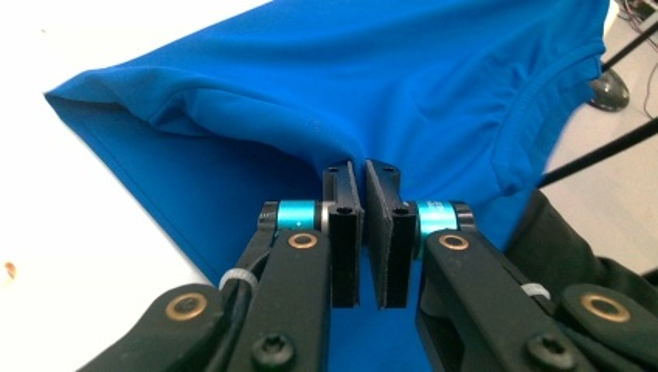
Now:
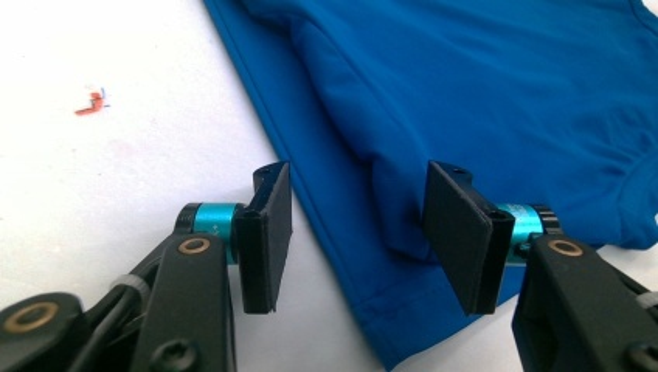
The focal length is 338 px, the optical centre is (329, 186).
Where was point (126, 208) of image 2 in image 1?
[83, 345]
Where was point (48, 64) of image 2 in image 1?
out of view
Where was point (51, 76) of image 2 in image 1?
out of view
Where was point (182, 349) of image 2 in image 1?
on the gripper
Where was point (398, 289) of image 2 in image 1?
hidden
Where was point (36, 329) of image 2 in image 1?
on the gripper
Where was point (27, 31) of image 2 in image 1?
out of view
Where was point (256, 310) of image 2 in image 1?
on the gripper
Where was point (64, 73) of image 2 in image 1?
out of view
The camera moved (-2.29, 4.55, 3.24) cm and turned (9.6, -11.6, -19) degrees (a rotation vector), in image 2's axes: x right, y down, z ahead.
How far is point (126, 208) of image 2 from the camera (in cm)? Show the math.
Same point in image 1: (83, 345)
Lens distortion: small
With the camera's turn undone = (83, 345) rotated by (-9.6, 11.6, 19) degrees = (119, 316)
Parallax in y = 316 - 208 = 108 px
Pixels from centre = 316 - 186 = 130 px
Depth = (focal length * move down - pixels from centre * move ahead) / parallax = (338 * 4.55 - 130 * 3.24) / 108 = (1537.9 - 421.2) / 108 = 1116.7 / 108 = 10.3 cm
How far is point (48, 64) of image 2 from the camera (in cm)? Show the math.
Same point in image 1: out of view, so can't triangulate
Estimated depth ≈ 12.4 cm
